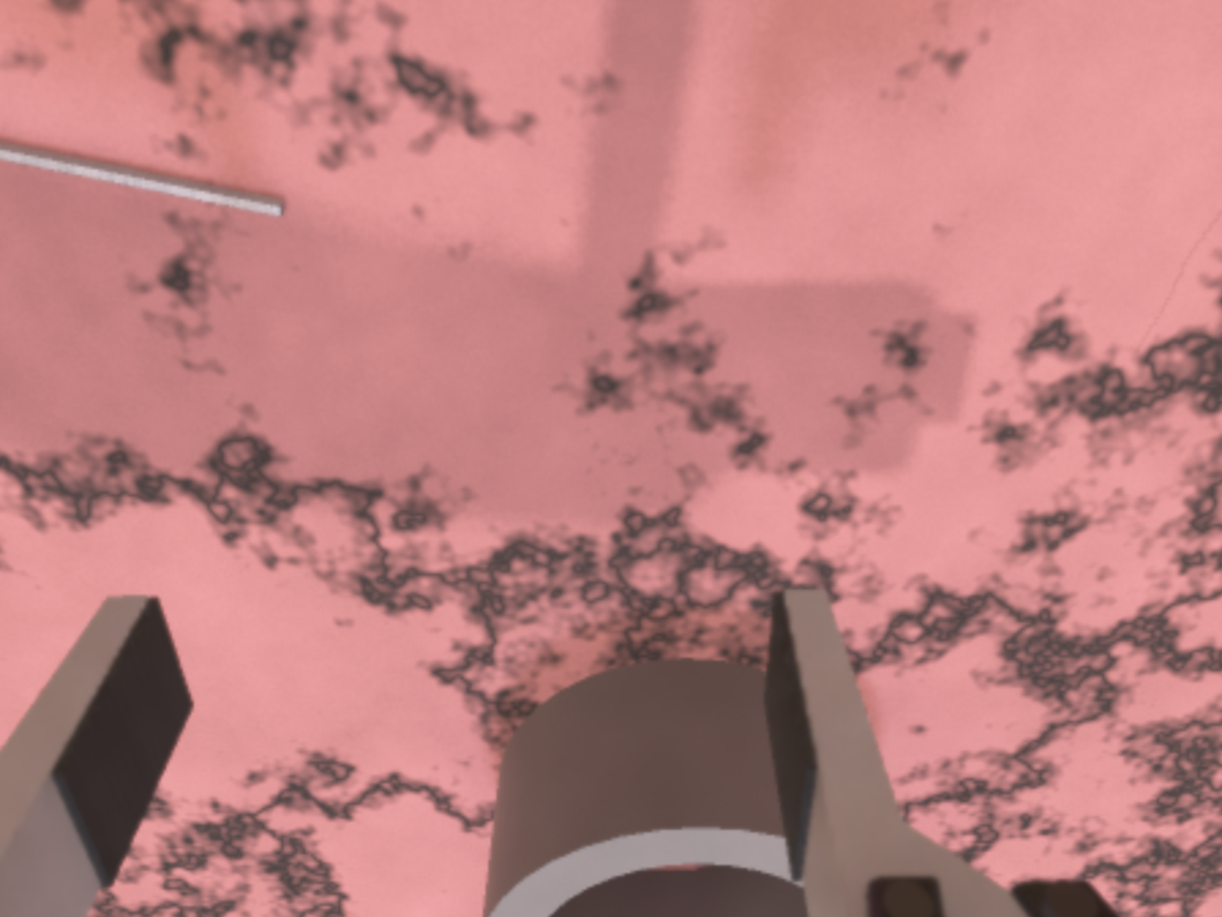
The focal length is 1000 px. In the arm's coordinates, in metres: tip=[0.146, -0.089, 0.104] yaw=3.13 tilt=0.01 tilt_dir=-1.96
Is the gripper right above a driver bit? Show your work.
Driver bit: at (96, 170)
Where the gripper would land: (522, 348)
Error right in the image: about -0.076 m
Error up in the image: about 0.041 m
Image right, in the arm's axes = (cos(yaw), sin(yaw)) = (cos(3.13), sin(3.13)) = (-1.000, 0.012)
Image up, in the arm's axes = (-sin(yaw), cos(yaw)) = (-0.012, -1.000)
Move = error right * image right + error up * image up = -0.076 * (-1.000, 0.012) + 0.041 * (-0.012, -1.000) = (0.076, -0.042) m
Target = tip + move = (0.146, -0.089) + (0.076, -0.042) = (0.222, -0.131) m
Distance to move = sqrt(0.076^2 + (-0.042)^2) = 0.087 m
Lined up (within 0.02 m)? 0.087 >= 0.02, so no
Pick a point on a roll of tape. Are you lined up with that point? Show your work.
Roll of tape: at (636, 806)
Where the gripper would land: (522, 348)
Error right in the image: about 0.023 m
Error up in the image: about -0.093 m
Image right, in the arm's axes = (cos(yaw), sin(yaw)) = (cos(3.13), sin(3.13)) = (-1.000, 0.012)
Image up, in the arm's axes = (-sin(yaw), cos(yaw)) = (-0.012, -1.000)
Move = error right * image right + error up * image up = 0.023 * (-1.000, 0.012) + (-0.093) * (-0.012, -1.000) = (-0.022, 0.093) m
Target = tip + move = (0.146, -0.089) + (-0.022, 0.093) = (0.124, 0.004) m
Distance to move = sqrt((-0.022)^2 + 0.093^2) = 0.096 m
Lined up (within 0.02 m)? 0.096 >= 0.02, so no
